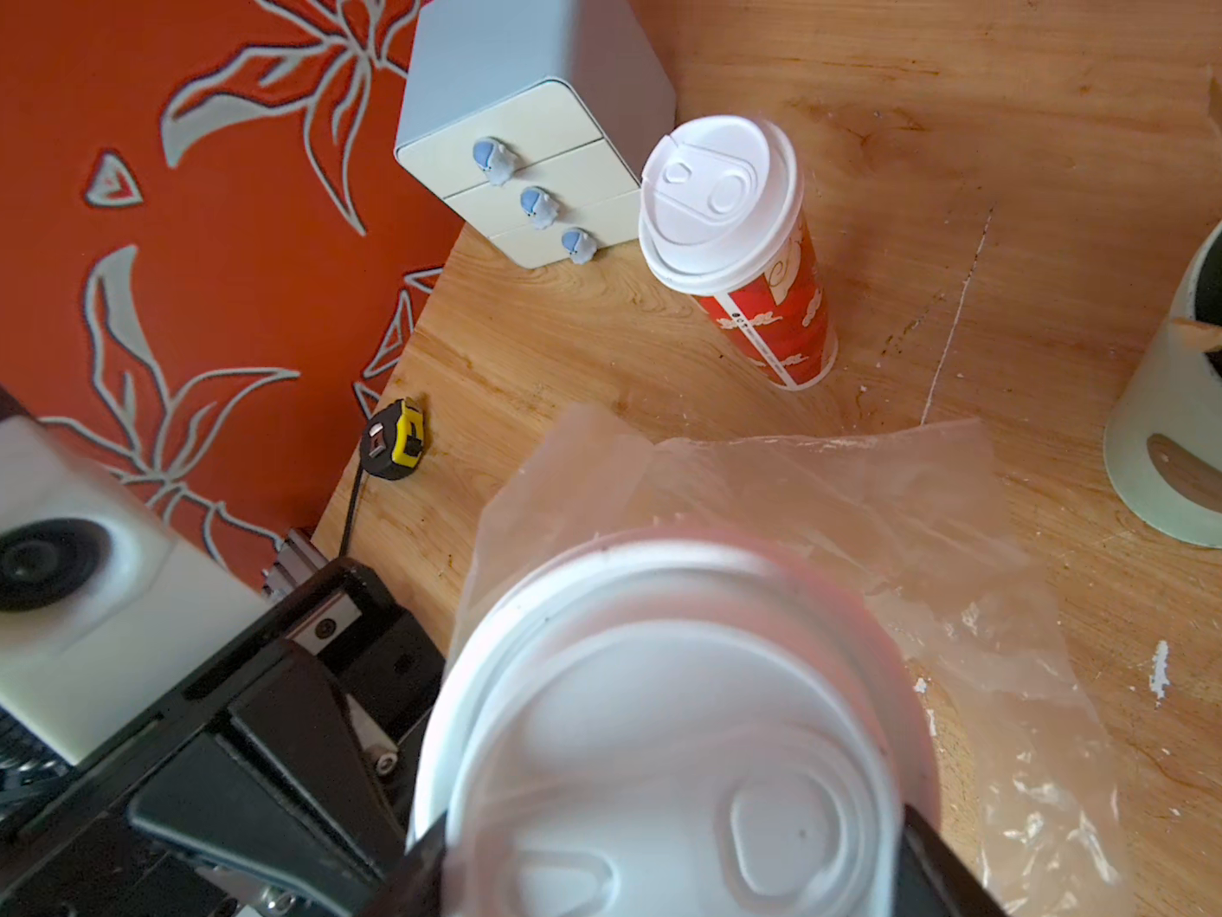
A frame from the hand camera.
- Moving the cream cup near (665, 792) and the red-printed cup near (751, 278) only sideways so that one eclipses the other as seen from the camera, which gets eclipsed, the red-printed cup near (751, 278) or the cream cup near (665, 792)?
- The red-printed cup.
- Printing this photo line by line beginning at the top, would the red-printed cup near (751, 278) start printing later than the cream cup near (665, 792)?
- No.
